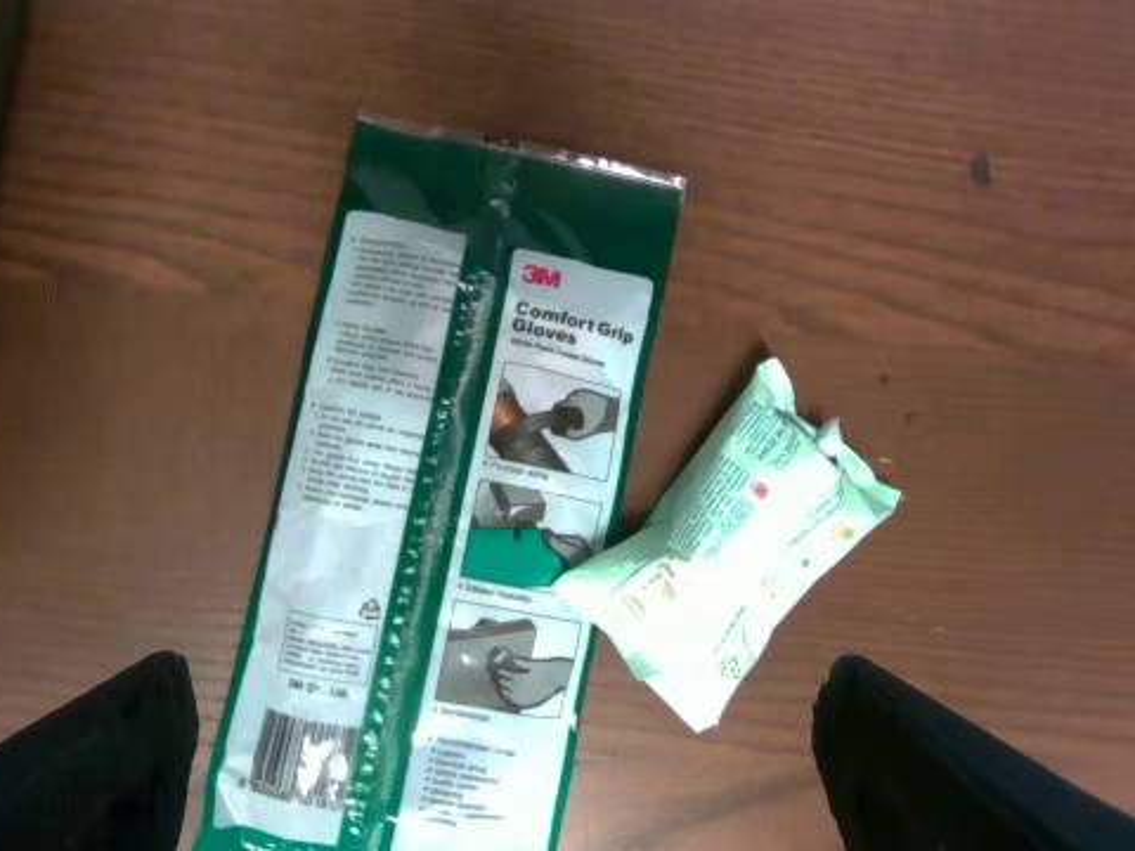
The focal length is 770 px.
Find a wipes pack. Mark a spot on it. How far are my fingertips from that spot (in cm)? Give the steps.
Where the fingertips would meet: pixel (493, 698), depth: about 9.5 cm
Wipes pack: pixel (774, 499), depth: about 28.6 cm
Ahead = object depth - fingertip depth = 28.6 - 9.5 = 19.1 cm
Right of the fingertips: about 10.3 cm
Down from the fingertips: about -0.6 cm
Distance = sqrt(ahead^2 + right^2 + down^2) = sqrt(19.1^2 + 10.3^2 + (-0.6)^2) = 21.7 cm
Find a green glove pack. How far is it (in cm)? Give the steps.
Pixel: (396, 741)
Opposite edges: (279, 480), (604, 543)
Size in pixels = sqrt((604 - 279)^2 + (543 - 480)^2) = 331 px
Physical size: about 12.6 cm
Depth = focal length * physical size / size in pixels = 770 * 12.6 / 331 = 29.3 cm
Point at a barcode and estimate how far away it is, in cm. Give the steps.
Pixel: (301, 757)
Opposite edges: (257, 750), (349, 771)
Size in pixels = sqrt((349 - 257)^2 + (771 - 750)^2) = 94 px
Physical size: about 3.4 cm
Depth = focal length * physical size / size in pixels = 770 * 3.4 / 94 = 27.9 cm
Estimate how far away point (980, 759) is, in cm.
6.6
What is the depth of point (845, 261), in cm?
33.1
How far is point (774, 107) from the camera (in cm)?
33.3
